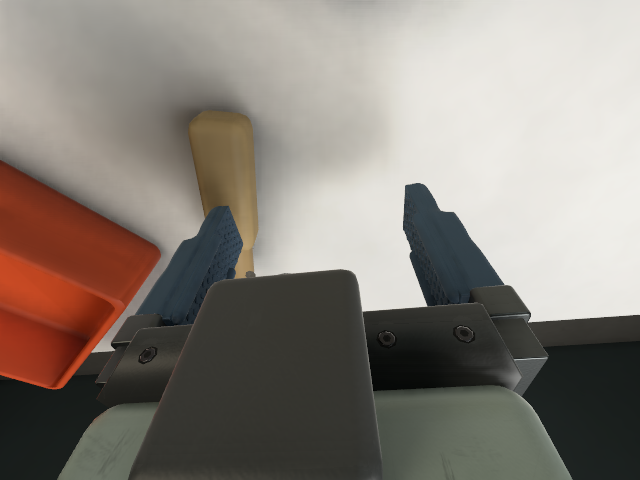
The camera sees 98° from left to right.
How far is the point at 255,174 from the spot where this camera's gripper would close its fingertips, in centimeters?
5.7

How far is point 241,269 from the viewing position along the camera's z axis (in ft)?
0.697

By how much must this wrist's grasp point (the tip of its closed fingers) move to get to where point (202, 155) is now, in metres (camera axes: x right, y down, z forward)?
(-0.063, -0.033, -0.005)

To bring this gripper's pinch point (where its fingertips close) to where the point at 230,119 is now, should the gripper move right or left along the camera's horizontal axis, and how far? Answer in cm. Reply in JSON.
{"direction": "left", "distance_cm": 4.7}

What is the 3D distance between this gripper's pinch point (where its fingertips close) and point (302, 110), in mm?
65

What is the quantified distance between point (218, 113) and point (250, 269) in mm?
114

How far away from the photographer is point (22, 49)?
149mm

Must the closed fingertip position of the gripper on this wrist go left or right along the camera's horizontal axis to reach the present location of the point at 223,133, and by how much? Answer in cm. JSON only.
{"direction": "left", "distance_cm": 4.9}

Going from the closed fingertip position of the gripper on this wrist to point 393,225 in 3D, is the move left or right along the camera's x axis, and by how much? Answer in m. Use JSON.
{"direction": "right", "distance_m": 0.058}

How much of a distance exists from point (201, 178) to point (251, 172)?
1.14 inches

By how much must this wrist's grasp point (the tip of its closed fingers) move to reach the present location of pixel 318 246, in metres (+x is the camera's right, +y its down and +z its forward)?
(0.000, 0.019, 0.073)

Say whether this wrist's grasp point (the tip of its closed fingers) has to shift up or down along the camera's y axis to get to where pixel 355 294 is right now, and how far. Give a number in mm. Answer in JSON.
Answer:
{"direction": "down", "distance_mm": 23}

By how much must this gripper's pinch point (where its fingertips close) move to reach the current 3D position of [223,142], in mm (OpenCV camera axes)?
(-50, -39, -9)

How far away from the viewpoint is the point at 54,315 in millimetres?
282

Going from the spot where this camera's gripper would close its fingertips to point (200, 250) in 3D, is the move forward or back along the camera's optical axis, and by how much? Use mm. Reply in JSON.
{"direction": "back", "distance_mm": 35}

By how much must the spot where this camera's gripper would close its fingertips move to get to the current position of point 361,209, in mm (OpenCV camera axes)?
(32, -9, 50)

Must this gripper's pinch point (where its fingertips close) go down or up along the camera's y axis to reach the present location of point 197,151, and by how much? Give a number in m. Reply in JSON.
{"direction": "up", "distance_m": 0.035}

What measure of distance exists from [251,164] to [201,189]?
3.3 centimetres

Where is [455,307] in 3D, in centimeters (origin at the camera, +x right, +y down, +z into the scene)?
(3.4, 1.7, 7.1)

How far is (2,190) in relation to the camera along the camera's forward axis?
0.573ft
